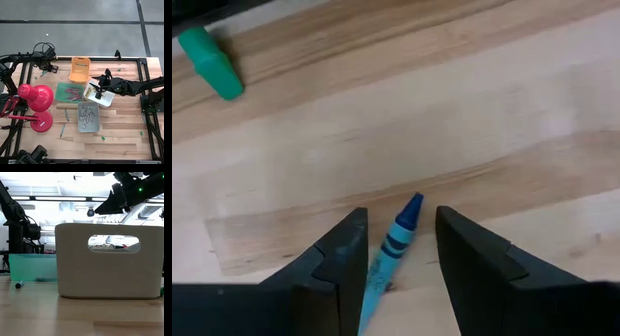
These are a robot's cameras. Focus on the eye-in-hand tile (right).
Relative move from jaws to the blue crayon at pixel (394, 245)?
0.2in to the left; 0.1in down; 0.3in back
